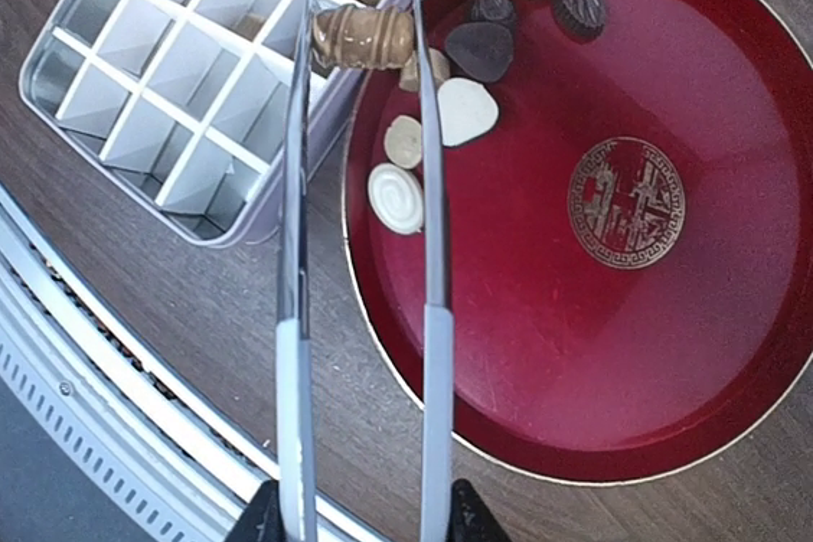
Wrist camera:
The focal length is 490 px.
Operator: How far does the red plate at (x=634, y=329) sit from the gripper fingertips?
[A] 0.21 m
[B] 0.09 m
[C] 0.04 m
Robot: A
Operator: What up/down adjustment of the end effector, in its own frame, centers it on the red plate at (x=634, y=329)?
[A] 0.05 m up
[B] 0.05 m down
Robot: B
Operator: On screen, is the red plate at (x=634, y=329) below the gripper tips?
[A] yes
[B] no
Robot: B
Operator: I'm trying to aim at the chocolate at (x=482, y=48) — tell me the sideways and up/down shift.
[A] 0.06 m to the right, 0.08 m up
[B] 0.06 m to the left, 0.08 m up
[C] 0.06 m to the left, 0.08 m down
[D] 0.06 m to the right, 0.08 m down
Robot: A
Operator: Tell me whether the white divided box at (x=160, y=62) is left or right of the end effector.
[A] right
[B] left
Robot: B
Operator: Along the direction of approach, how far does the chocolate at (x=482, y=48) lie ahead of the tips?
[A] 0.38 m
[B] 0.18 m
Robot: B
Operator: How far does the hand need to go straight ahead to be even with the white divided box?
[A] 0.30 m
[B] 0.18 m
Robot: B
